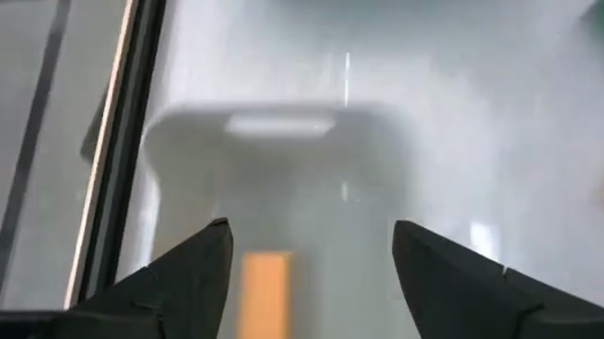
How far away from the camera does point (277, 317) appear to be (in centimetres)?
22.4

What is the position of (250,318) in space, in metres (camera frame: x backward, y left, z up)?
(-0.226, 0.032, -0.092)

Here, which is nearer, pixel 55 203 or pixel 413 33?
pixel 413 33

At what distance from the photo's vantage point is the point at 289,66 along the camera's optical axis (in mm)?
285

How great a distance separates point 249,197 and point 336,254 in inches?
2.83

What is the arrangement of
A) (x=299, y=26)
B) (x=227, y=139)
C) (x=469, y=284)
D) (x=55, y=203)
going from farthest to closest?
(x=55, y=203) > (x=299, y=26) > (x=227, y=139) > (x=469, y=284)

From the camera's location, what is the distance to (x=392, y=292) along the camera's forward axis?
230 millimetres

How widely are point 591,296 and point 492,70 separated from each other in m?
0.15

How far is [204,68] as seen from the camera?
30.1 centimetres

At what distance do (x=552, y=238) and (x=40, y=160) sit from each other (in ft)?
5.49

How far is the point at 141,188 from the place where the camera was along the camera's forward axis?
27.9 cm

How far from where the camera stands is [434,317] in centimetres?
8.5

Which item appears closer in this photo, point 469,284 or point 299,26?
point 469,284

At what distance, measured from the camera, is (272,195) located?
0.851ft

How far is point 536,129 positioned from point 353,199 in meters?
0.12

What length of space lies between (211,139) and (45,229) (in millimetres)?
1437

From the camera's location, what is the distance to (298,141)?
26.7 cm

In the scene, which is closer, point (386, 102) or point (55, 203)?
point (386, 102)

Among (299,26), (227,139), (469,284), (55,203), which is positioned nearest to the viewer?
(469,284)

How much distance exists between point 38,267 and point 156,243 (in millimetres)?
1412

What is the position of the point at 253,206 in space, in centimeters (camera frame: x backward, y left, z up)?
(-26.0, 3.4, -2.6)

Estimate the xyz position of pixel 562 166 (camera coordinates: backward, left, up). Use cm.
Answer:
(-23.1, -15.6, 0.2)

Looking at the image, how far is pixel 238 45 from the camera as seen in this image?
300mm
